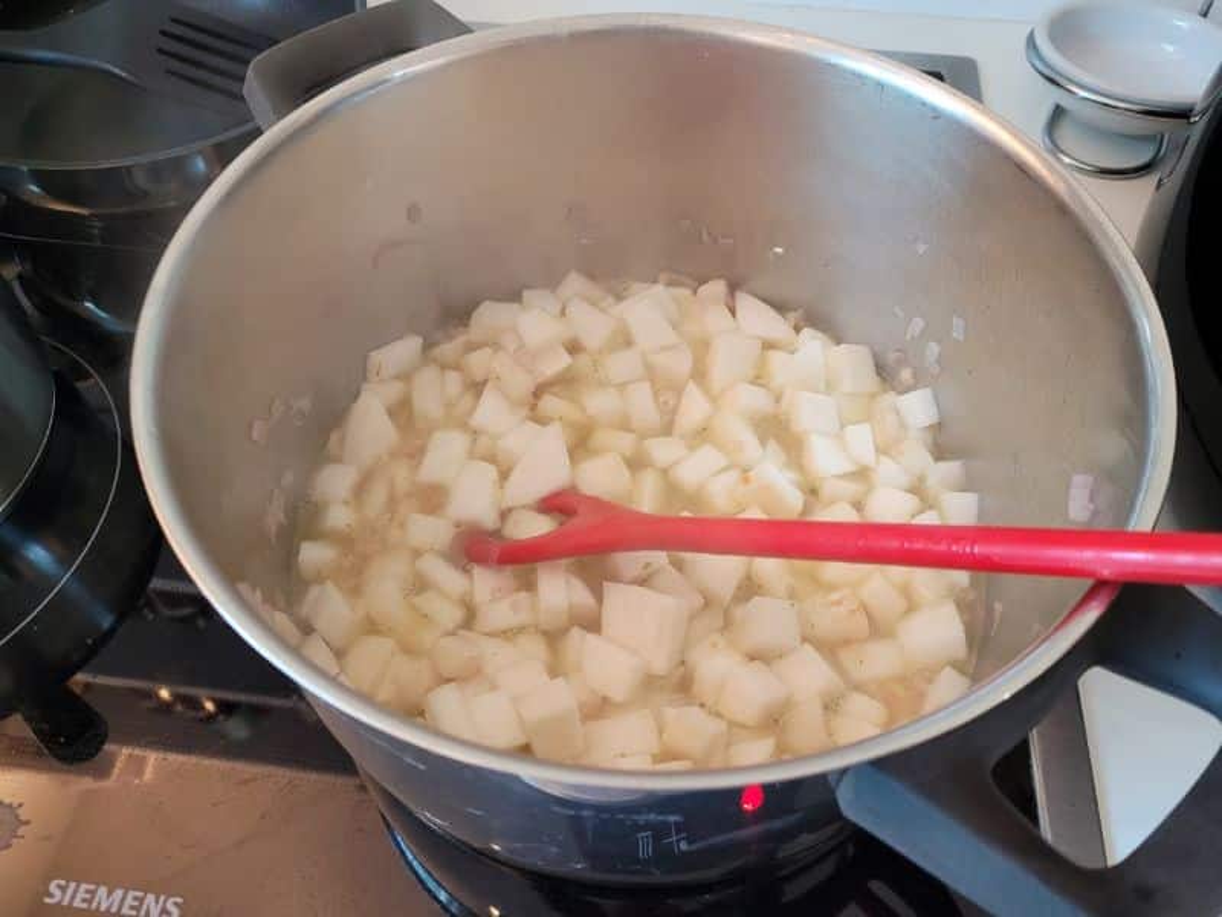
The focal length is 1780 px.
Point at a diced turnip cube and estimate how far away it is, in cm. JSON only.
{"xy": [645, 624], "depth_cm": 51.1}
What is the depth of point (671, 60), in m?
0.536
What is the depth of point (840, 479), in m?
0.571
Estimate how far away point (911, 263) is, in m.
0.571
